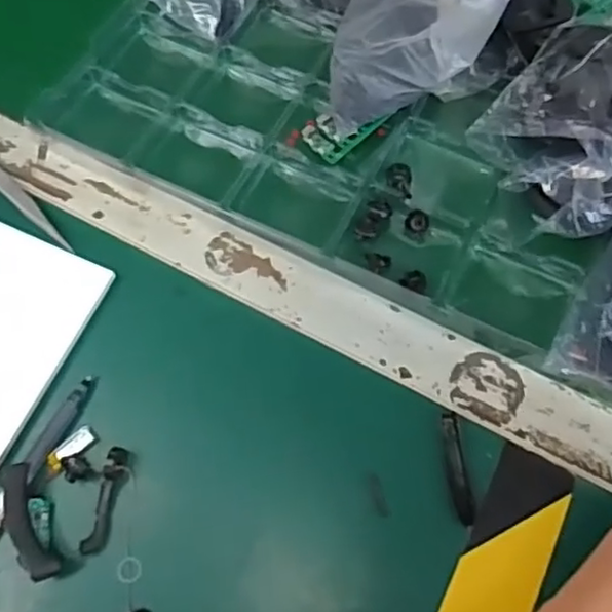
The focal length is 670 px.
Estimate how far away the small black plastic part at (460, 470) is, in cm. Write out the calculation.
Edges: (444, 412), (468, 527)
True size ≈ 6.1 cm
Size in pixels = √((468 - 444)² + (527 - 412)²) = 117 px
Depth = focal length × true size / size in pixels = 670 × 6.1 / 117 = 34.9 cm
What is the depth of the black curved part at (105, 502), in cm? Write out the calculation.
Edges: (122, 447), (88, 557)
True size ≈ 5.9 cm
Size in pixels = √((122 - 88)² + (557 - 447)²) = 115 px
Depth = focal length × true size / size in pixels = 670 × 5.9 / 115 = 34.4 cm
